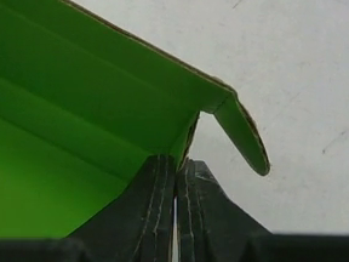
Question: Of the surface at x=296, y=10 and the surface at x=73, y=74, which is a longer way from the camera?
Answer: the surface at x=296, y=10

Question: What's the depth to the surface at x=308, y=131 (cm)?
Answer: 25.8 cm

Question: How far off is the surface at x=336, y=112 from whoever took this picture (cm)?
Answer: 26.8 cm

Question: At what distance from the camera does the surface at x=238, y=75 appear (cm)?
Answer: 26.2 cm

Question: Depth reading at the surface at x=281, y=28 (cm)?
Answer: 28.3 cm

